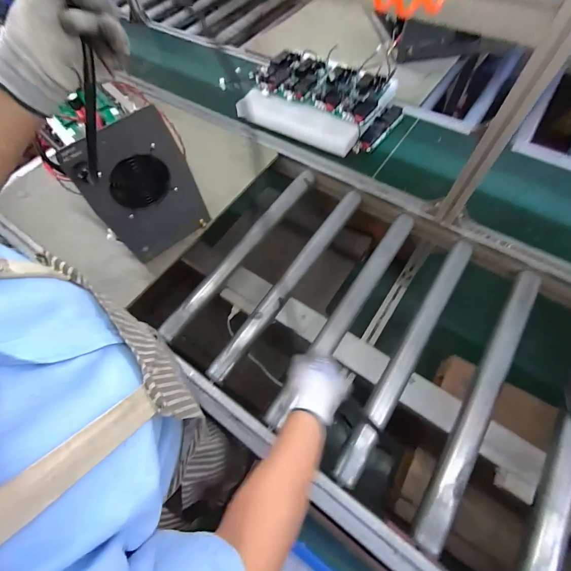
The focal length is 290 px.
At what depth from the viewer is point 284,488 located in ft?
1.032

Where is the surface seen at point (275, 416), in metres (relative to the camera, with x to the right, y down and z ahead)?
(-0.018, 0.244, 0.548)

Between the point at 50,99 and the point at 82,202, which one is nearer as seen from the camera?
the point at 50,99

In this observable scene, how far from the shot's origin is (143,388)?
25.5 cm

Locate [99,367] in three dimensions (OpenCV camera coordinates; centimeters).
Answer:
(-15.0, 6.7, 23.8)

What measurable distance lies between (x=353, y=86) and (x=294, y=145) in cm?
25.7

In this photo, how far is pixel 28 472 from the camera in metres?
0.163

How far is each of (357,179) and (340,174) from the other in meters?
0.050

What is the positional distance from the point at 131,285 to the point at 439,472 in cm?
73.5

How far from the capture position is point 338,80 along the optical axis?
2.937ft

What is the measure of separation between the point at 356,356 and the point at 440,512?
15.86 inches

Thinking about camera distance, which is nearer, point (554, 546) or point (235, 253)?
point (554, 546)

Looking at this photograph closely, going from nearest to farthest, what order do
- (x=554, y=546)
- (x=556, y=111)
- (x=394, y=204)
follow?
(x=554, y=546), (x=394, y=204), (x=556, y=111)

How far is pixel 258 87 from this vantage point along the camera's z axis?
89.5 centimetres

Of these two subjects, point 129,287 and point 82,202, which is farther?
point 82,202

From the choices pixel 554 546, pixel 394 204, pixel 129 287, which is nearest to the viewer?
pixel 554 546

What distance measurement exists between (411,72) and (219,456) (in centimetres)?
130.3

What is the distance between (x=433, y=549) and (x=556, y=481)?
24.1 cm

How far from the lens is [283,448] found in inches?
13.96

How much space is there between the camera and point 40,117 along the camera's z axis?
0.311 m

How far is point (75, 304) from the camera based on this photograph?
0.871 feet

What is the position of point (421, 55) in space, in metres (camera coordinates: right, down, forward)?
(0.512, -0.869, 1.110)

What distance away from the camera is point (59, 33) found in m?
0.285
